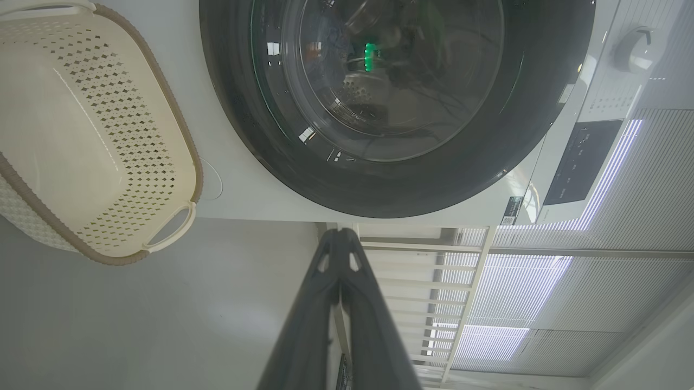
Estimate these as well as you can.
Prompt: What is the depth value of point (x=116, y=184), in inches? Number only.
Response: 17.2

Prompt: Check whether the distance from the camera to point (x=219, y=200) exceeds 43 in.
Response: No

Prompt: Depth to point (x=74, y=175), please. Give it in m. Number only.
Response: 0.373

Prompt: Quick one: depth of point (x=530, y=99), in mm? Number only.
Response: 314

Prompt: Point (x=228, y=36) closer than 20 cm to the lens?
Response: No

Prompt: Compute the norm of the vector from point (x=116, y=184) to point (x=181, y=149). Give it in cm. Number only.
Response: 13.2

